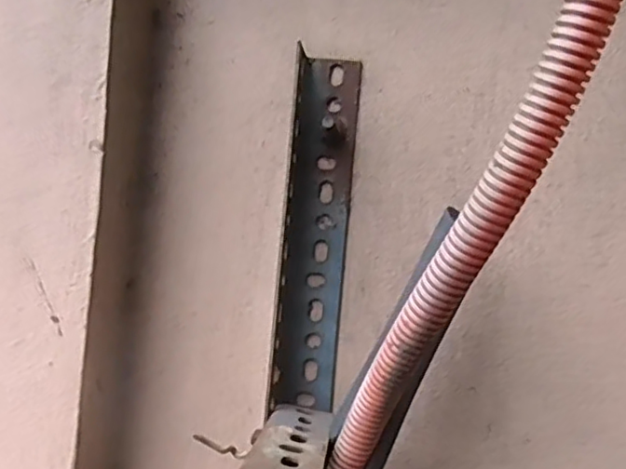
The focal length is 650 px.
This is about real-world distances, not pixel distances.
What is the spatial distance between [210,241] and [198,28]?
14.4 cm

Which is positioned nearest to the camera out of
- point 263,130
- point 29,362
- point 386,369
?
point 386,369

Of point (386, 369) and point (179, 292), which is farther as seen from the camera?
point (179, 292)

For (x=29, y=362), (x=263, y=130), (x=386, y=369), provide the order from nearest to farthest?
(x=386, y=369), (x=29, y=362), (x=263, y=130)

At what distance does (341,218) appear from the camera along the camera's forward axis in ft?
1.365

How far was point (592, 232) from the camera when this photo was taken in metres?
0.394

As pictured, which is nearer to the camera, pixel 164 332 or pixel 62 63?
pixel 62 63

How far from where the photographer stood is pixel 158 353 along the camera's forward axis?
43.2 centimetres

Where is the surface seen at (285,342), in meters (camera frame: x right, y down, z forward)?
(-0.018, 0.070, 0.419)

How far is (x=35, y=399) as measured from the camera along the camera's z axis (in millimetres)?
379

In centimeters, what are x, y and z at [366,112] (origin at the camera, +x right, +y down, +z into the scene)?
(3.4, -7.9, 41.7)

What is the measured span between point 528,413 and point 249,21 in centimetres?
30.7

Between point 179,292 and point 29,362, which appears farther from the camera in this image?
point 179,292

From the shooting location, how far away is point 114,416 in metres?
0.425

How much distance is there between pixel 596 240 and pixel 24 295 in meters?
0.344

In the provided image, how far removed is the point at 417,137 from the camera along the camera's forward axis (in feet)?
1.360

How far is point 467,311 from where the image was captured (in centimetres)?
40.3

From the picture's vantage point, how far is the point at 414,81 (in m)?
0.413

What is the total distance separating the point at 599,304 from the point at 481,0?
203mm

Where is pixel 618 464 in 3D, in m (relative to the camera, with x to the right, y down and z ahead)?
(0.181, 0.137, 0.385)

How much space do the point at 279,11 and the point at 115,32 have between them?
0.108 metres

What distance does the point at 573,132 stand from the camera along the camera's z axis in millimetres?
393

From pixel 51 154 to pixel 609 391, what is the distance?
361 millimetres
